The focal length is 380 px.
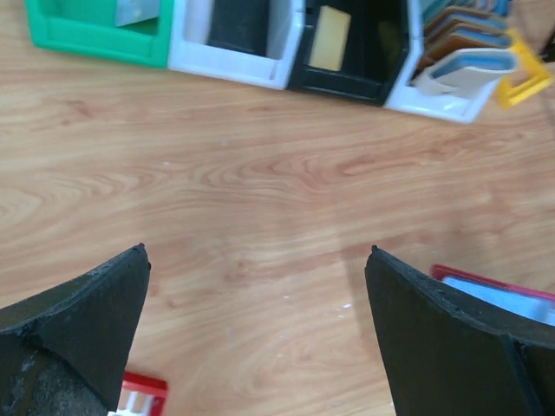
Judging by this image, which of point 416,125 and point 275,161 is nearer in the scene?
point 275,161

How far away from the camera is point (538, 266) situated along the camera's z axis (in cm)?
49.8

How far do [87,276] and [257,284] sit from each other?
28.5 centimetres

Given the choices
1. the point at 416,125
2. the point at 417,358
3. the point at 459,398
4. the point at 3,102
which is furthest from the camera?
the point at 416,125

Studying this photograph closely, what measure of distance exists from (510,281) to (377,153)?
0.235 meters

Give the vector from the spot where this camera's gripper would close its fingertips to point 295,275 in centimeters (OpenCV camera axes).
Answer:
(2.6, 5.2, 24.7)

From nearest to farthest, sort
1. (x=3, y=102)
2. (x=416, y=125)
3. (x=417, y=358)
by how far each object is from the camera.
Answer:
(x=417, y=358)
(x=3, y=102)
(x=416, y=125)

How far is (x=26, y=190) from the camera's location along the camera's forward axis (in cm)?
33.2

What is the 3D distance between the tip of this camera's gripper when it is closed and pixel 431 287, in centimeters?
6.7

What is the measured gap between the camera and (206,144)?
1.285ft

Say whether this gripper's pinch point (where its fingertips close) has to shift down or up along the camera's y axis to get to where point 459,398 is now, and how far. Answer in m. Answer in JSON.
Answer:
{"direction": "down", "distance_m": 0.022}

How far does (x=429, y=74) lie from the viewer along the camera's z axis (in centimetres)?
41.3

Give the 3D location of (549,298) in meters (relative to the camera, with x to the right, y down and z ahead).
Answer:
(0.195, 0.065, 0.275)

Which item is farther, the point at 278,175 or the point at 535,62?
the point at 535,62

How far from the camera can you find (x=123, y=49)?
1.133ft

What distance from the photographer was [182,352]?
349 mm

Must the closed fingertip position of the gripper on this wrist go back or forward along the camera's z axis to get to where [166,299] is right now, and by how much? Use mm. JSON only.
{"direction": "forward", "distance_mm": 203}

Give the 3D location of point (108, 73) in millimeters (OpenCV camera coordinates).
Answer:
(-172, -137, 373)

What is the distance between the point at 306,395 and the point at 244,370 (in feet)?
0.232

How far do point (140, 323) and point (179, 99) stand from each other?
0.229 m

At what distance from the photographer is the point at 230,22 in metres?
0.417

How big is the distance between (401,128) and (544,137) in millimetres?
235

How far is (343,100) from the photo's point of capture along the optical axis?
45.2 centimetres

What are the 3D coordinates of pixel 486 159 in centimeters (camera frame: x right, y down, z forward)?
(27.3, -6.4, 50.3)

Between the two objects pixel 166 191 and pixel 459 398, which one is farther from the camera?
pixel 166 191

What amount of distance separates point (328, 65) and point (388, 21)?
0.266ft

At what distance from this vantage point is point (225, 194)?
1.275ft
